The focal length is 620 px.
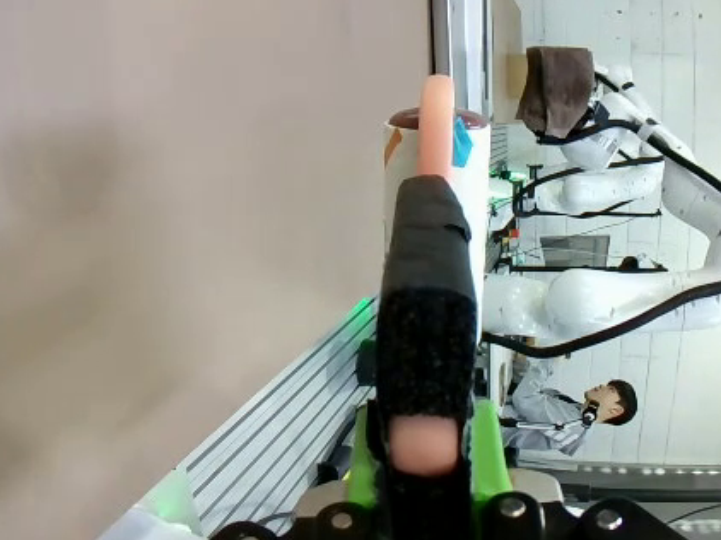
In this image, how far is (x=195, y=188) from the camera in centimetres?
33.0

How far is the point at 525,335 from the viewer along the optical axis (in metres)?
1.12

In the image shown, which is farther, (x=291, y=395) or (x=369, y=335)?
(x=369, y=335)

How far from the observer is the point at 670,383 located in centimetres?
414.5

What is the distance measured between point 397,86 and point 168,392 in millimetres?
474

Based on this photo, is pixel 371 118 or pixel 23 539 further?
pixel 371 118

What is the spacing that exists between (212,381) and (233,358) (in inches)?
1.02

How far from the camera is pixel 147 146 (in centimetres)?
28.9

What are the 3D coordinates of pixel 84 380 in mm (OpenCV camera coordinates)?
(-123, 47, 253)

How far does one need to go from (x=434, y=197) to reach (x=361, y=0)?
48.2cm

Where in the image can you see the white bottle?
[409,164]

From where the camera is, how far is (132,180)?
281 millimetres

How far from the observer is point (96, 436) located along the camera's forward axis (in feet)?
0.85

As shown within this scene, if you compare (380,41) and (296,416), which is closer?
(380,41)

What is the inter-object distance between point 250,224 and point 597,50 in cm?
419.4

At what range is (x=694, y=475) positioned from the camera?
4.14 m

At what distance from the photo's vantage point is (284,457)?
2.458ft

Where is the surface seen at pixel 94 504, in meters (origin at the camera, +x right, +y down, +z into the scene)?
(-0.125, 0.106, 0.253)
